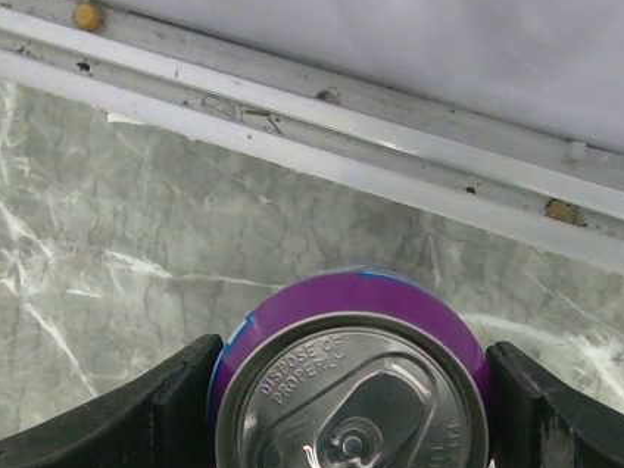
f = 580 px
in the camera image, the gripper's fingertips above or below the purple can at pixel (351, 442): Above.
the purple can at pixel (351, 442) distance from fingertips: 3.6 cm.
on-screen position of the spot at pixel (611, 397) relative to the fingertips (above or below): Below.
